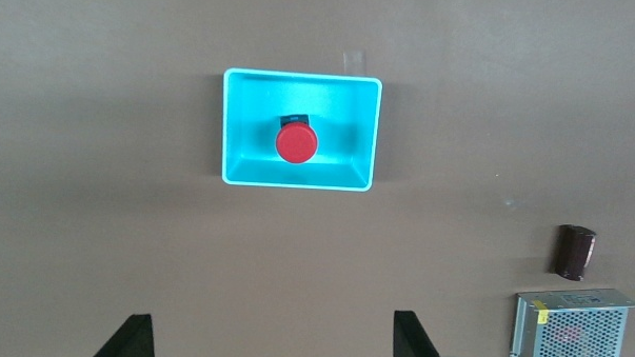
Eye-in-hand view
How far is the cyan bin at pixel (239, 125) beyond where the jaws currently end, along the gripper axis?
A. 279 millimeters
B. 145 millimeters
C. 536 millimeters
A
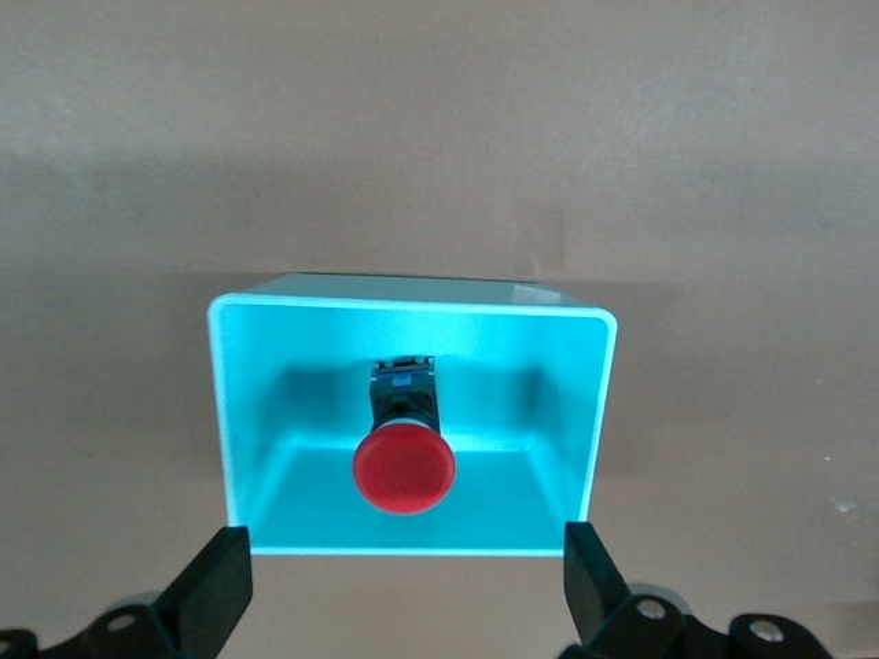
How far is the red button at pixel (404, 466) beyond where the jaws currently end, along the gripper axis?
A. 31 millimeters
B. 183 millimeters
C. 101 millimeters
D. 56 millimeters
A
